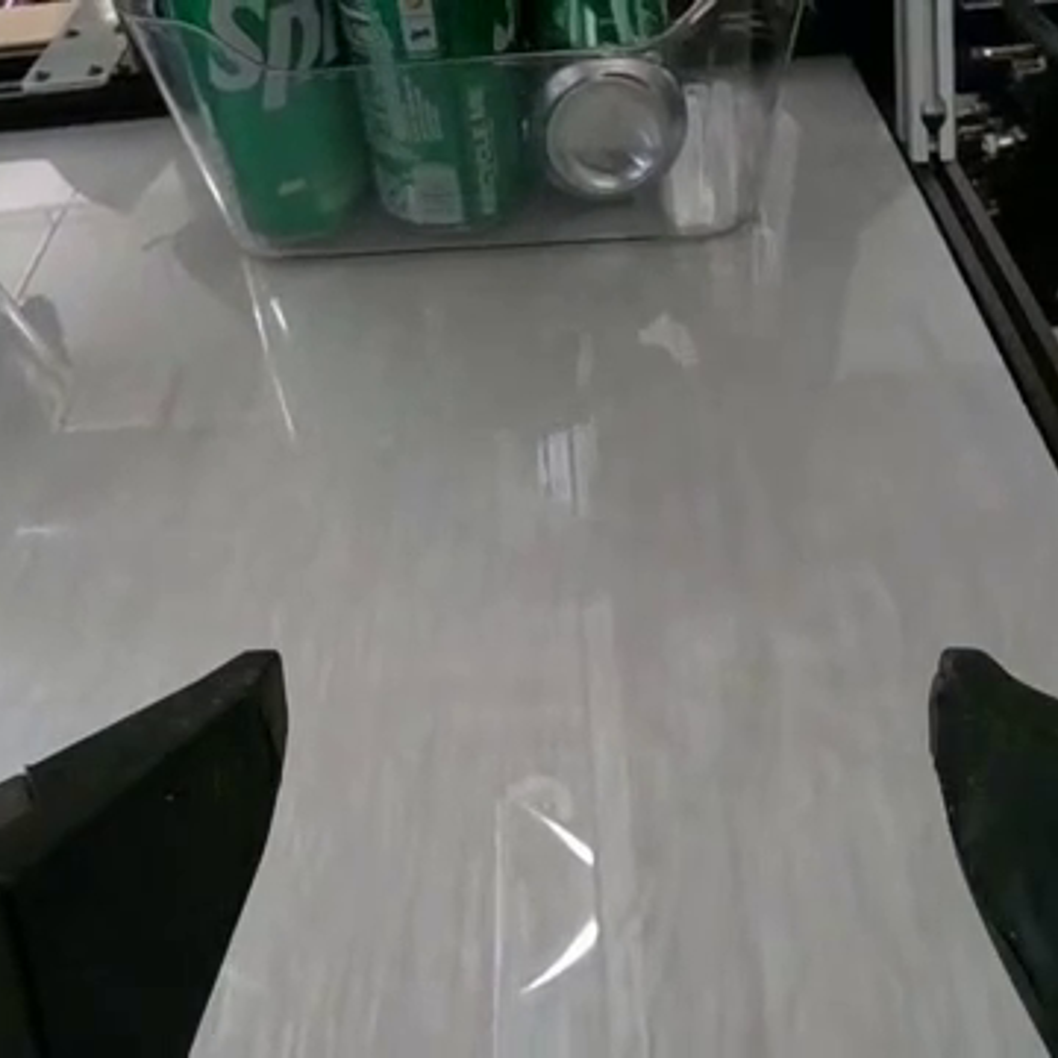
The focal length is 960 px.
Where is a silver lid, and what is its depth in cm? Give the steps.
Position in the image: (612, 121)
Endpoints: (545, 129), (683, 129)
Apparent size = 683 - 545 = 138 px
Actual size ≈ 5.3 cm
Depth = focal length * actual size / apparent size = 960 * 5.3 / 138 = 36.9 cm
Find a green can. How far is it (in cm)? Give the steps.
Position in the image: (442, 107)
Endpoints: (364, 116), (523, 104)
Apparent size = sqrt((523 - 364)^2 + (116 - 104)^2) = 159 px
Actual size ≈ 6.0 cm
Depth = focal length * actual size / apparent size = 960 * 6.0 / 159 = 36.2 cm
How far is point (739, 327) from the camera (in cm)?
36.1
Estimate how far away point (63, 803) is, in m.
0.070
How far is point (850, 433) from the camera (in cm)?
32.1
